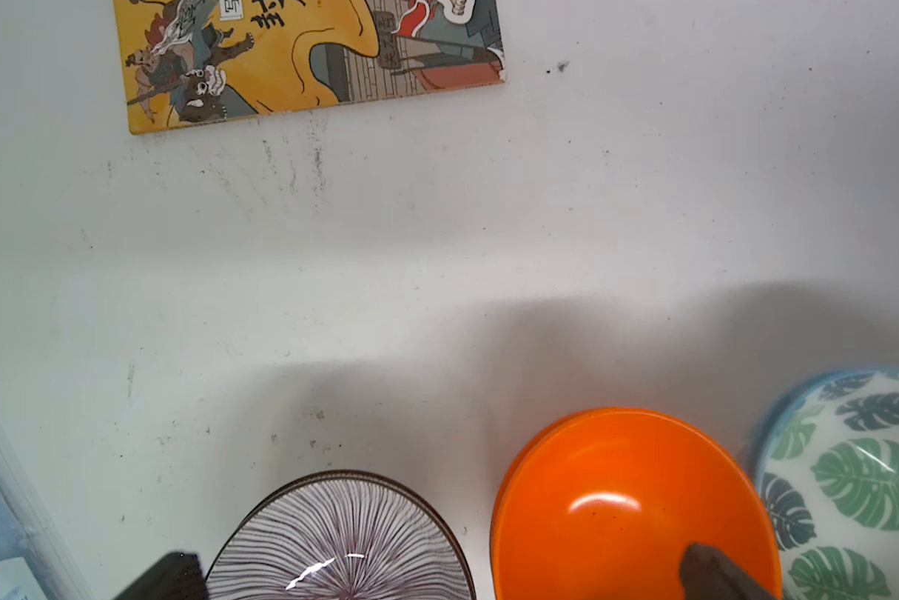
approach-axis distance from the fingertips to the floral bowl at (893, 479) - 11.8 cm
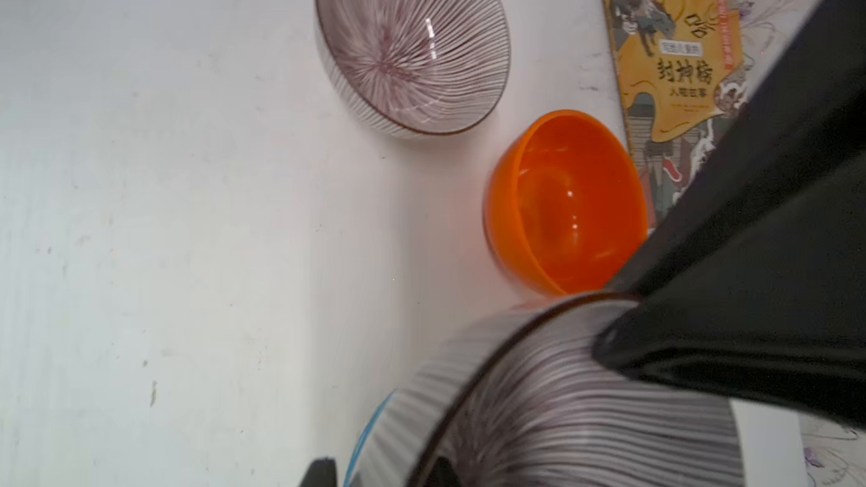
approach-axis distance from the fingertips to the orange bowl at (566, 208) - 21.1 cm
